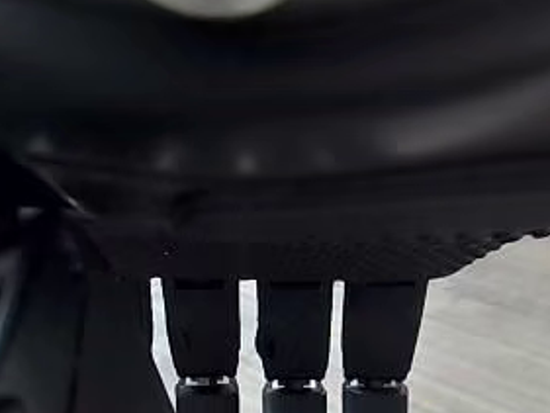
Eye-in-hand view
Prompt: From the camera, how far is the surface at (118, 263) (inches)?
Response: It's 2.5 inches away.

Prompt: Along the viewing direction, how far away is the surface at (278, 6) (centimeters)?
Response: Approximately 5.1 centimeters.

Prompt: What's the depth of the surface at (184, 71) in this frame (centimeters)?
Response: About 5.2 centimeters.

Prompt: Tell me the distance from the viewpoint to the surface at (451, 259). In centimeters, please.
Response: 9.1 centimeters.

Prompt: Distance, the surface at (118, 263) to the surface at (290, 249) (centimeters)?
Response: It comes to 2.5 centimeters.

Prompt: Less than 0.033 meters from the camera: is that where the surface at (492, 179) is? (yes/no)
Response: no

